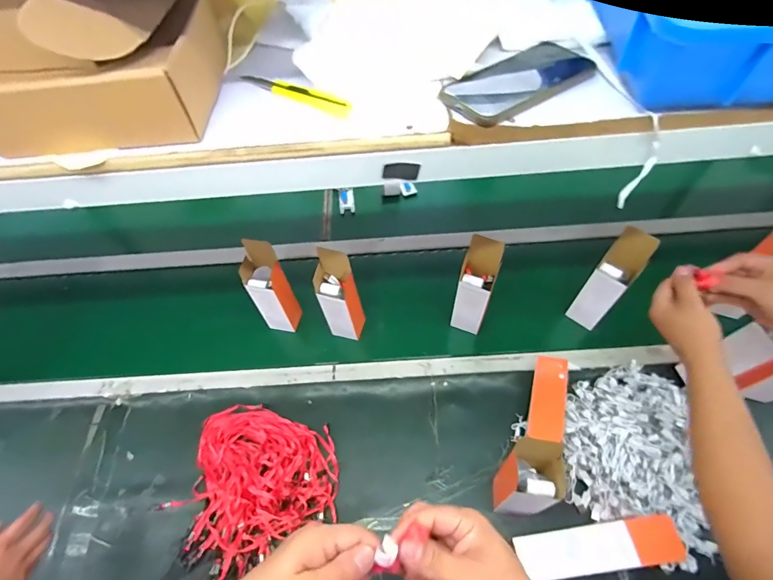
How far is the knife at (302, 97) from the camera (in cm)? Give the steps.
Edge pixels: (243, 76), (348, 116)
True size across the view ≈ 12.2 cm
Size in the image = sqrt((348 - 243)^2 + (116 - 76)^2) = 112 px
Focal length ≈ 390 px
Depth = focal length * true size / size in the image = 390 * 12.2 / 112 = 42.5 cm
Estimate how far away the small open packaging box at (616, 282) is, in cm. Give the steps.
Edge pixels: (645, 232), (579, 324)
True size across the view ≈ 22.7 cm
Size in the image = sqrt((645 - 579)^2 + (324 - 232)^2) = 113 px
Depth = focal length * true size / size in the image = 390 * 22.7 / 113 = 78.3 cm
